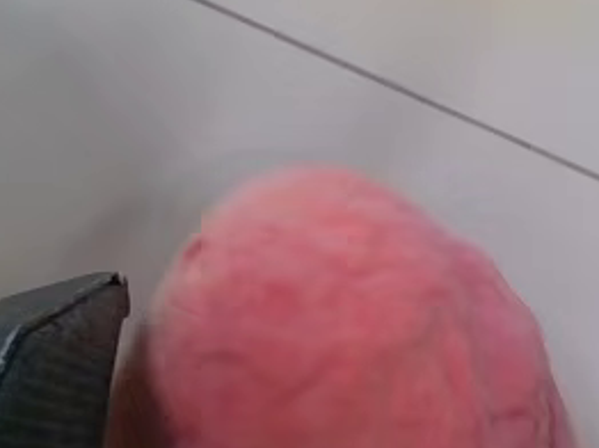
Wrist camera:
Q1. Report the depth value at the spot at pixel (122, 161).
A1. 7.3 inches

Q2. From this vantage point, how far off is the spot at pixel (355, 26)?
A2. 9.2 inches

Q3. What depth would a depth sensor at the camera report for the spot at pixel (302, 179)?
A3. 4.3 inches

